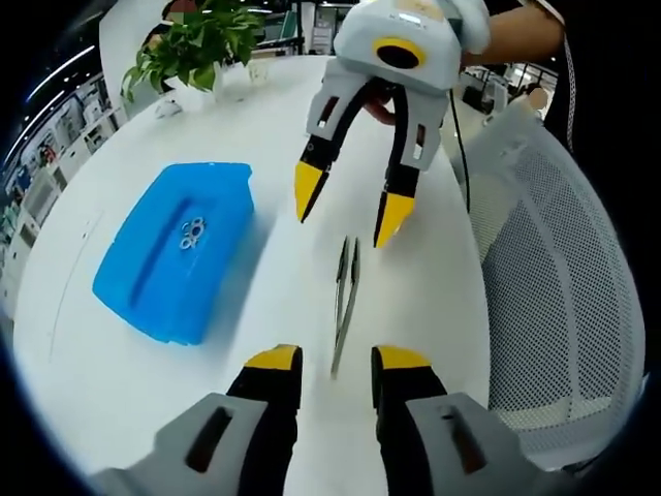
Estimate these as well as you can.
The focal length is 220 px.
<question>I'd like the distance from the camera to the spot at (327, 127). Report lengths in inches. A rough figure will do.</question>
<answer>Approximately 5 inches</answer>
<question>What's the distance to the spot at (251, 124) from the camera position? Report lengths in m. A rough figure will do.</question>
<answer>Approximately 0.35 metres</answer>
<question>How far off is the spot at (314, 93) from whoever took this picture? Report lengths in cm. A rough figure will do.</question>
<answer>Approximately 46 centimetres</answer>
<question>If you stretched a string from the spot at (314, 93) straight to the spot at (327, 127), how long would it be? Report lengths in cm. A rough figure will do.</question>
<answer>Approximately 46 centimetres</answer>
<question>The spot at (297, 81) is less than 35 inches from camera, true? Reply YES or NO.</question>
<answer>YES</answer>
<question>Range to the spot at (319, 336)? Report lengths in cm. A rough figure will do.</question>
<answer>Approximately 16 centimetres</answer>
